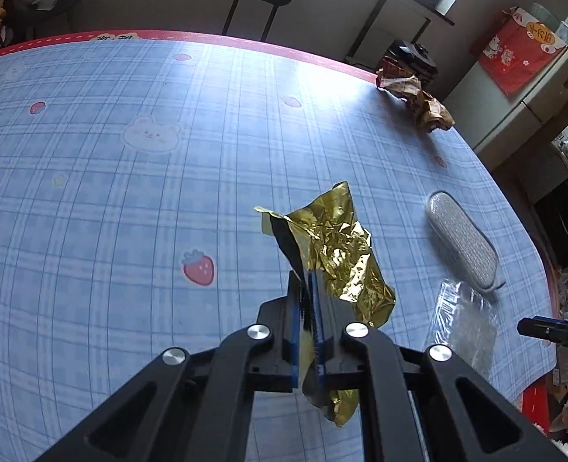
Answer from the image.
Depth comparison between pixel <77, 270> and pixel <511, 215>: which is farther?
I'd go with pixel <511, 215>.

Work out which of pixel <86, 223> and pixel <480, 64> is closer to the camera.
Pixel <86, 223> is closer.

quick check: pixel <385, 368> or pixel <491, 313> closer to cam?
Looks like pixel <385, 368>.

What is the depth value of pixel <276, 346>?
7.4 centimeters.

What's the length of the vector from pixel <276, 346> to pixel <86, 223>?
Somewhere around 20.3 centimeters.

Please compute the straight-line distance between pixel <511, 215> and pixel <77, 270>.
61.9 centimeters

